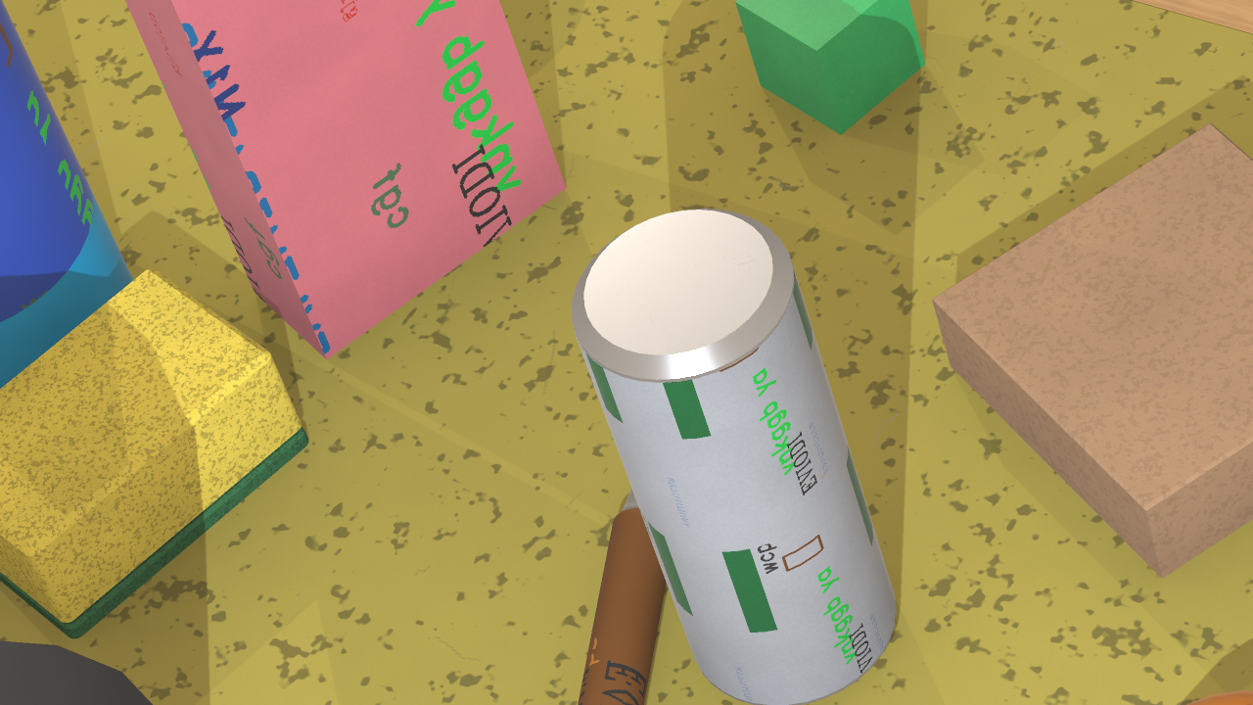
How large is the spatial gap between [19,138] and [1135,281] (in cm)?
29.9

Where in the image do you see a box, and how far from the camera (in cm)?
(1131, 348), 112.1 cm

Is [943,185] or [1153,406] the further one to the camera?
[943,185]

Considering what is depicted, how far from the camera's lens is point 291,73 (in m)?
1.161

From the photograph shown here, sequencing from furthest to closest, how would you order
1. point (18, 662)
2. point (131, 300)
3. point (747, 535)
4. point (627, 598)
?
point (131, 300)
point (627, 598)
point (747, 535)
point (18, 662)

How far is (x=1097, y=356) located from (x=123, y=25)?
0.361 metres

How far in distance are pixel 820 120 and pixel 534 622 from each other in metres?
0.182

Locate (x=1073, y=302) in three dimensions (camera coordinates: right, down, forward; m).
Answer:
(0.115, -0.013, 1.136)

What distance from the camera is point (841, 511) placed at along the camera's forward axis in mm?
1068

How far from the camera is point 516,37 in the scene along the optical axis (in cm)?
129.4

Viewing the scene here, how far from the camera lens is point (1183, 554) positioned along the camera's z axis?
110.5 centimetres

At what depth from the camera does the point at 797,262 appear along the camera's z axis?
1.208 metres

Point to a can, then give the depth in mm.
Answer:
(736, 454), 1033 mm

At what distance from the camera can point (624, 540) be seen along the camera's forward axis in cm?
113.5

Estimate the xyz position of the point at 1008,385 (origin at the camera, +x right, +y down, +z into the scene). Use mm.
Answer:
(98, 8, 1131)

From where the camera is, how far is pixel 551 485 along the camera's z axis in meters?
1.176

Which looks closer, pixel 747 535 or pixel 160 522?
pixel 747 535

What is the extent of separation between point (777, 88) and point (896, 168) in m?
0.048

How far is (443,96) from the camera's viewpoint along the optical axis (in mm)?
1199
